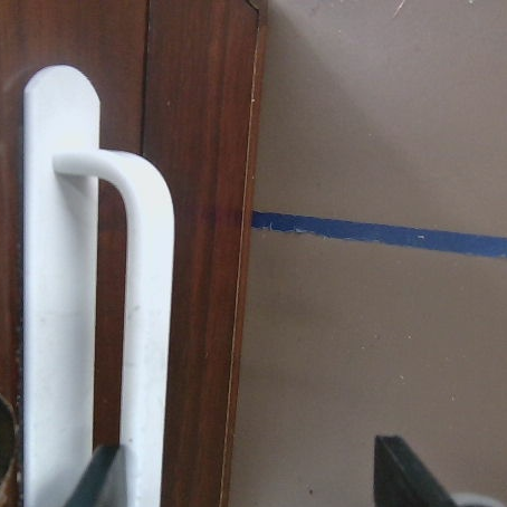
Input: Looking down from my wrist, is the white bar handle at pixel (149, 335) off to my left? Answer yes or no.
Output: yes
